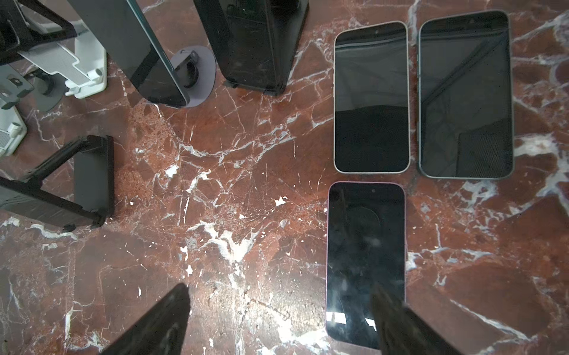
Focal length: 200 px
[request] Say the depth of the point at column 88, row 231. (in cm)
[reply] That's 30.4 cm.
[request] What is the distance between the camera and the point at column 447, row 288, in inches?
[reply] That's 7.2 in.
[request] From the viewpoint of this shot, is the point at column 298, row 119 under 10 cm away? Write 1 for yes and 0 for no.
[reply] 0
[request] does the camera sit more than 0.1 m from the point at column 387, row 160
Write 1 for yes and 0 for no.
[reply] 1
